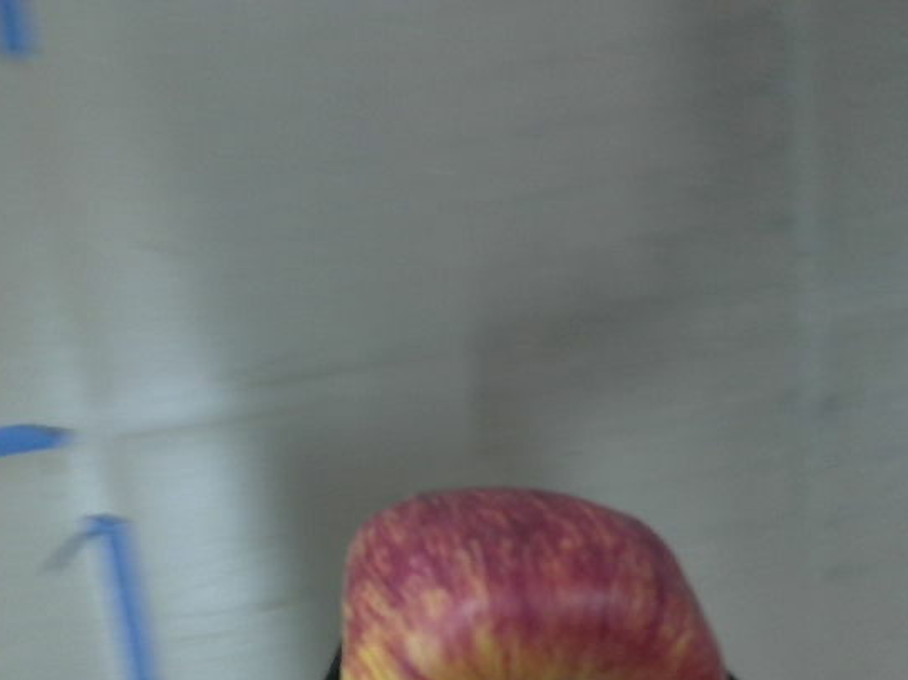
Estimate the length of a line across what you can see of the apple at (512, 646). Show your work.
Actual span: about 5.6 cm
Opposite edges: (342, 646), (717, 646)
Apparent span = 717 - 342 = 375 px
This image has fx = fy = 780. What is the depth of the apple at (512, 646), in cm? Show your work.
Depth = focal length * actual span / apparent span = 780 * 5.6 / 375 = 11.6 cm
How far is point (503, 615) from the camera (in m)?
0.107
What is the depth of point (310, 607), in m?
0.284
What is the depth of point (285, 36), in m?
0.242
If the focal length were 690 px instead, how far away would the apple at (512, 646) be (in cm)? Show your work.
Depth = focal length * actual span / apparent span = 690 * 5.6 / 375 = 10.3 cm
